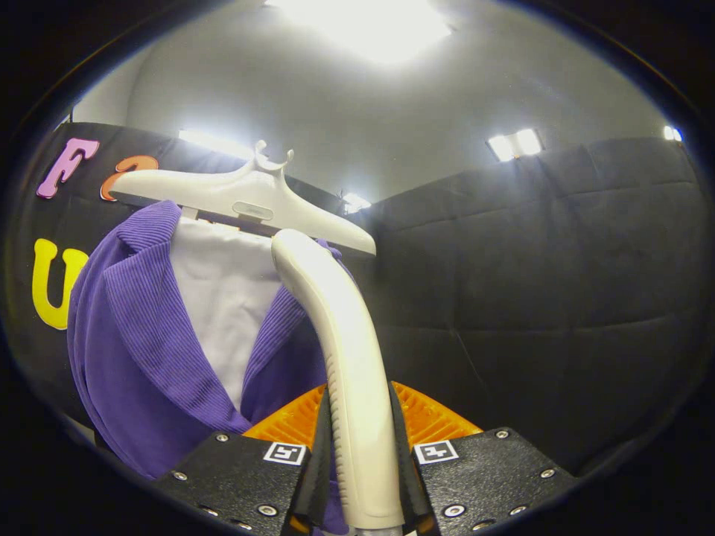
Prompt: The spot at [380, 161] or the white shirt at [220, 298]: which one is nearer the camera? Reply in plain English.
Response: The nearer one is the white shirt at [220, 298].

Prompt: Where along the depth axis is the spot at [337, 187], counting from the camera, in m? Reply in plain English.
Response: About 2.738 m.

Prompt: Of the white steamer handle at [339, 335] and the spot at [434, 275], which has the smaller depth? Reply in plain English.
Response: Looks like the white steamer handle at [339, 335].

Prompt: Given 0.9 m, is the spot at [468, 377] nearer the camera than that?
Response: Yes.

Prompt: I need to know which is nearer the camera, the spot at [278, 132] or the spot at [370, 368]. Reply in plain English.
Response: The spot at [370, 368], I think.

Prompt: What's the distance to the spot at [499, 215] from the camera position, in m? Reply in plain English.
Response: Close to 0.606 m.

